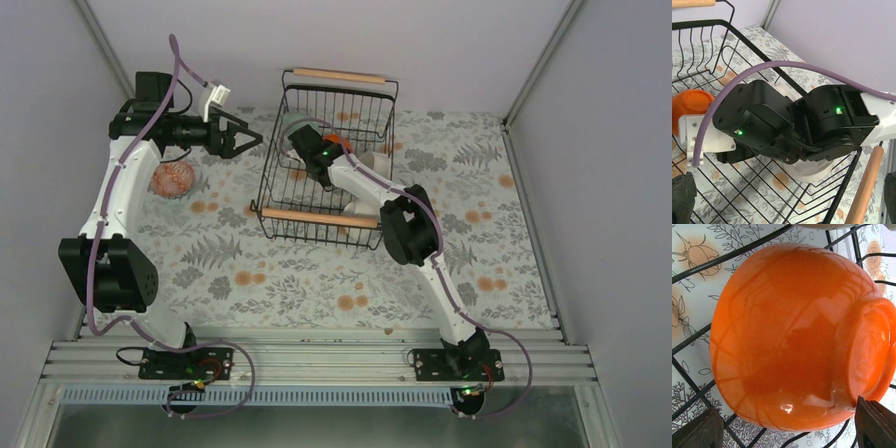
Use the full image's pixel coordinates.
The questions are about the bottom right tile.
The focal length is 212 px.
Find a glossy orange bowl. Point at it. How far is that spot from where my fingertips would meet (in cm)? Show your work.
Where the fingertips would meet: pixel (788, 419), depth ≈ 9.5 cm
Glossy orange bowl: pixel (796, 337), depth ≈ 8.6 cm
Forward = object depth − fingertip depth = 8.6 − 9.5 = -0.9 cm
Right of the fingertips ≈ 0.3 cm
Down from the fingertips ≈ -3.7 cm
Distance = √(forward² + right² + down²) = √((-0.9)² + 0.3² + (-3.7)²) = 3.8 cm
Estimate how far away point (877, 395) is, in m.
0.115
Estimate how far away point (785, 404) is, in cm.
9.2
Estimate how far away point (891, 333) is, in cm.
11.2
